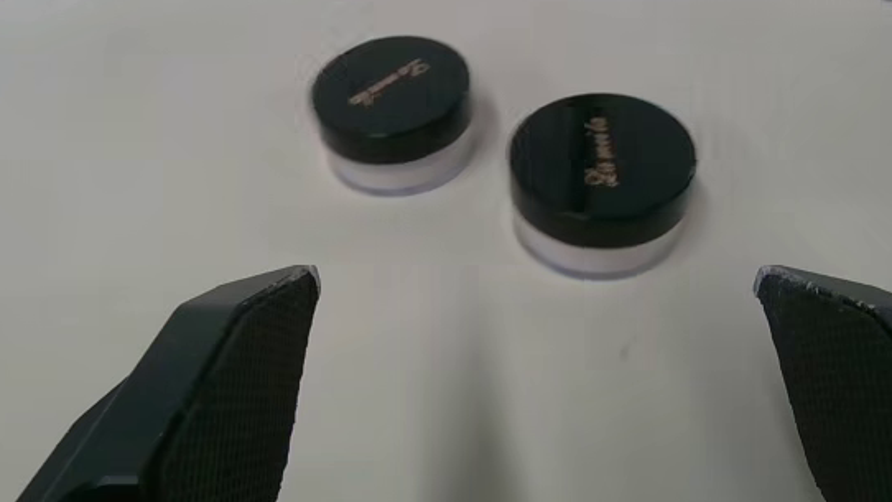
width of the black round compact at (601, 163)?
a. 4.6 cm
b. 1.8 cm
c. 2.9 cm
a. 4.6 cm
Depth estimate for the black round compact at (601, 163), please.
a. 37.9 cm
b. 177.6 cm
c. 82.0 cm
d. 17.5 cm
d. 17.5 cm
